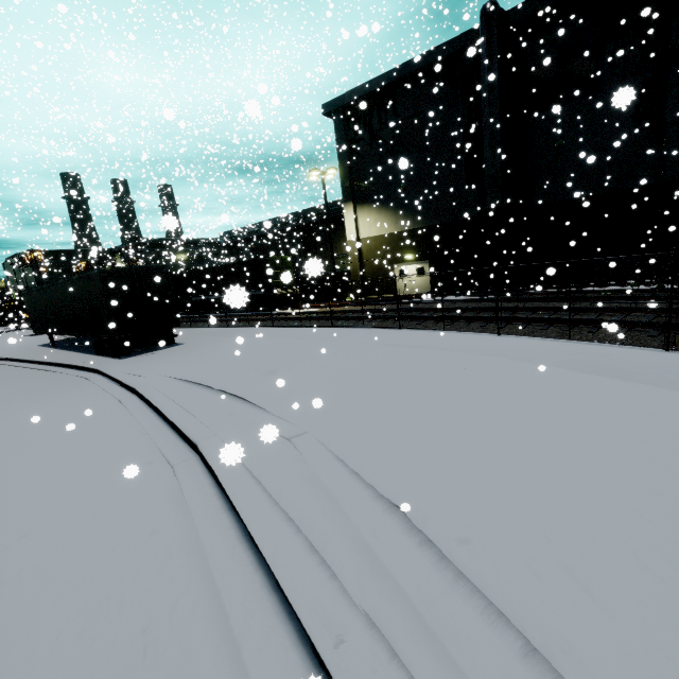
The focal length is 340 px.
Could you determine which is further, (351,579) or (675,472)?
(675,472)

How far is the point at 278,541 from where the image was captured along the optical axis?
3.12 meters

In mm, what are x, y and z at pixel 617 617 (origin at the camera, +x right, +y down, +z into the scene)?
(1780, 1780, 2170)

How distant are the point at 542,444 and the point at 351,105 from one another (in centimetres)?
2979

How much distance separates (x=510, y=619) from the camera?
224cm

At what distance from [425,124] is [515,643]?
1113 inches

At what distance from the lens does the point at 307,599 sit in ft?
8.30

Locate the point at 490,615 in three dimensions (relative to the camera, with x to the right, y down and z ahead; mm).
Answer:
(999, 1827, 2244)

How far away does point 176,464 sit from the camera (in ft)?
17.2

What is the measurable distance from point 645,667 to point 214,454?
4636mm

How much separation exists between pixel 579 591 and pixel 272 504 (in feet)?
8.96

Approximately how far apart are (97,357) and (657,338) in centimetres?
1990

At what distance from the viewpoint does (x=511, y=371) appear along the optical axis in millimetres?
6793

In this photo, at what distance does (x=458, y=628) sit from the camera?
2.19 meters

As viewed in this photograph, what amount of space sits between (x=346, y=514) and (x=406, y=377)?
4231 millimetres

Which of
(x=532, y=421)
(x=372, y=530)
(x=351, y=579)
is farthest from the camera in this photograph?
(x=532, y=421)

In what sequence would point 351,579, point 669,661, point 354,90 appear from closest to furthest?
point 669,661
point 351,579
point 354,90

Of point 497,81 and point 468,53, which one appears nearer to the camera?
point 468,53

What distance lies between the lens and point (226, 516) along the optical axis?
3.89 metres

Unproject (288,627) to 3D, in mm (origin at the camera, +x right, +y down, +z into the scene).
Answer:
(-389, 2176, 2564)

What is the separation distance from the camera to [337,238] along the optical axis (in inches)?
1281

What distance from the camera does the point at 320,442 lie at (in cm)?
484

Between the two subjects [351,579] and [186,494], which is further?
[186,494]
